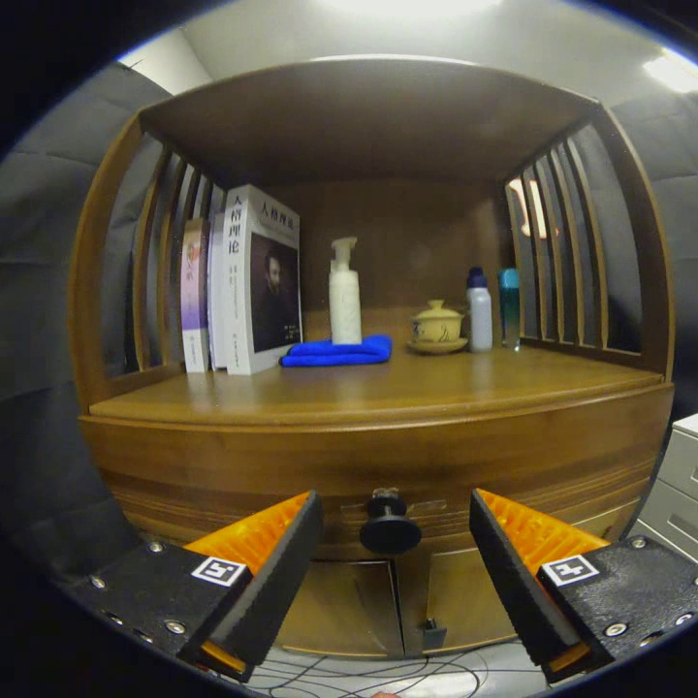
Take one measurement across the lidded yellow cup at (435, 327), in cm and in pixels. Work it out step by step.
Physical size ~ 6.8 cm
Edge pixels: (411, 327), (460, 327)
Size in pixels = 460 - 411 = 49 px
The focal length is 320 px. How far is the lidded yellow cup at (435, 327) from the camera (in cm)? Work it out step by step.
Depth = focal length * physical size / size in pixels = 320 * 6.8 / 49 = 44.4 cm
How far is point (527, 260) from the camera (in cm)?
48.9
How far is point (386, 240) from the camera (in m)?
0.519
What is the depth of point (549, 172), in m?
0.349
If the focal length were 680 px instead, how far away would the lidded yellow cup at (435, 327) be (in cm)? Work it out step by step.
Depth = focal length * physical size / size in pixels = 680 * 6.8 / 49 = 94.4 cm
